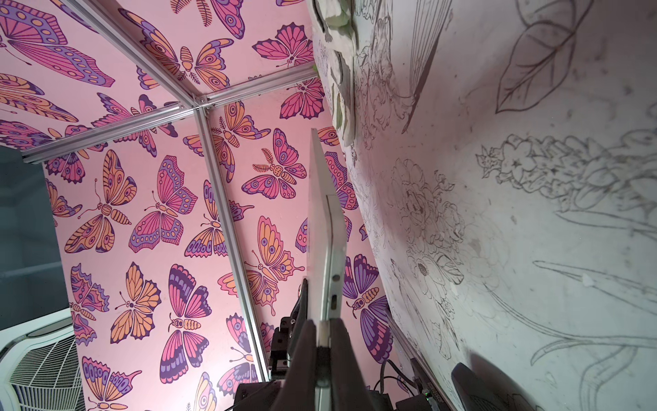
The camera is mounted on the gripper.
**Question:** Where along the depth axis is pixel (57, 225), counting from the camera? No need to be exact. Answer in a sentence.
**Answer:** In camera coordinates, pixel (57, 225) has a depth of 73 cm.

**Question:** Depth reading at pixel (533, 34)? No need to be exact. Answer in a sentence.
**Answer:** The distance between the lens and pixel (533, 34) is 9 cm.

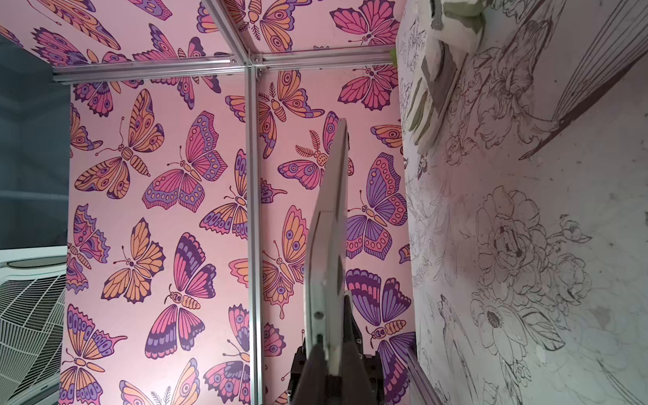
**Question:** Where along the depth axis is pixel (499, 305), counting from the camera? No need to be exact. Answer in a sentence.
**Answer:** In camera coordinates, pixel (499, 305) has a depth of 26 cm.

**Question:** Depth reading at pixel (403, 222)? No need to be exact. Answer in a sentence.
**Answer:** The distance between the lens and pixel (403, 222) is 70 cm.

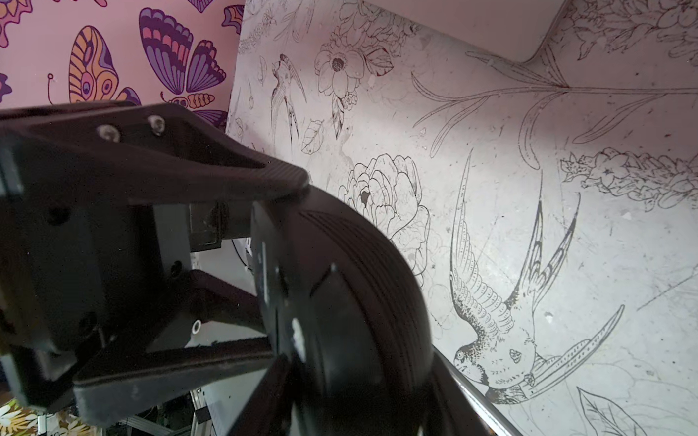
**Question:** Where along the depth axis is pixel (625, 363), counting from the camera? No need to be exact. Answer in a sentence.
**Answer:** In camera coordinates, pixel (625, 363) has a depth of 19 cm.

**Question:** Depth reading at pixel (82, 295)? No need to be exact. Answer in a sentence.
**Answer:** The distance between the lens and pixel (82, 295) is 12 cm.

